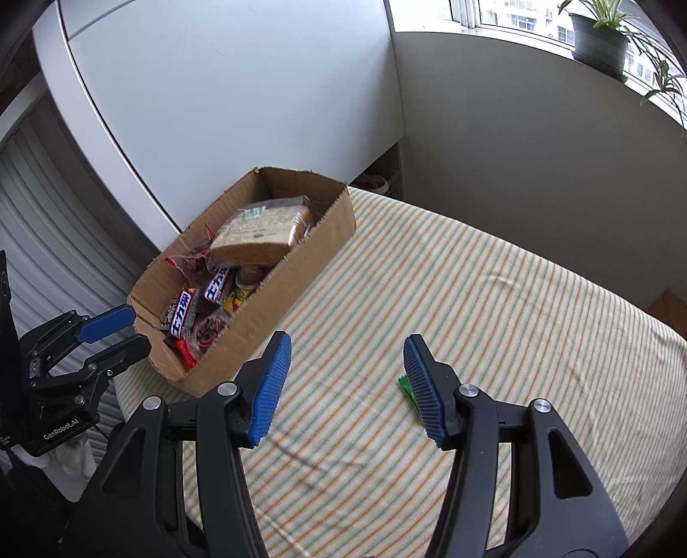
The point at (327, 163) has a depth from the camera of 50 centimeters.
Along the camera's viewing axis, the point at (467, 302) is 22 centimeters out.
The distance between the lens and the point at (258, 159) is 37 centimeters.
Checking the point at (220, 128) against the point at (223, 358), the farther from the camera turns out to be the point at (220, 128).
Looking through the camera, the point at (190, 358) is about 22 centimeters away.
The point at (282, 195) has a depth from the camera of 35 centimeters.
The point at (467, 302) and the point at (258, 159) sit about 36 centimeters from each other.
